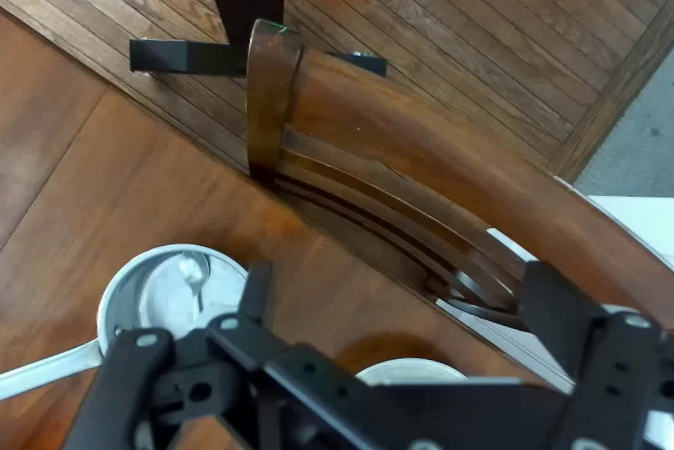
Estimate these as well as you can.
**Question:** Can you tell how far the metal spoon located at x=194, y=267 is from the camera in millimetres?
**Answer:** I'd estimate 488 millimeters.

